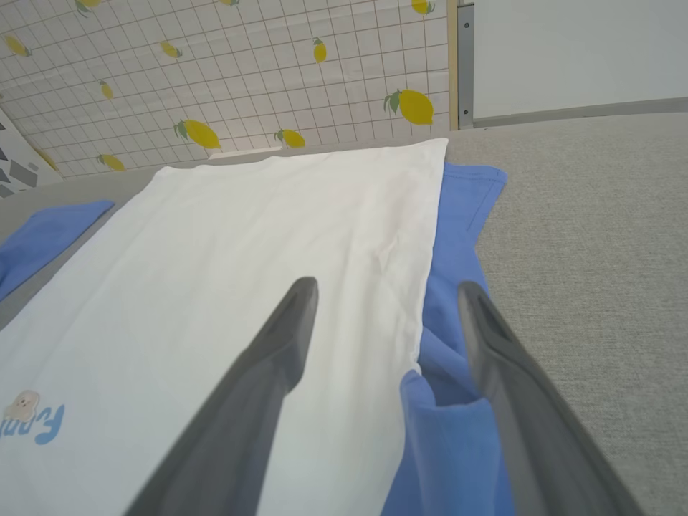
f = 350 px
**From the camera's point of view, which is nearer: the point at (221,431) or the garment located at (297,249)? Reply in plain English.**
The nearer one is the point at (221,431).

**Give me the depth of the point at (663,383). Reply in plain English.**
That's 6.3 inches.

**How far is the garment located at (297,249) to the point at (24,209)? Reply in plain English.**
~17.1 inches

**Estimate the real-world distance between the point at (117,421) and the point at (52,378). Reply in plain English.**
About 2.9 inches, straight-line.

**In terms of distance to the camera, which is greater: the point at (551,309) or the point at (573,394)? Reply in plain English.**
The point at (551,309) is further.

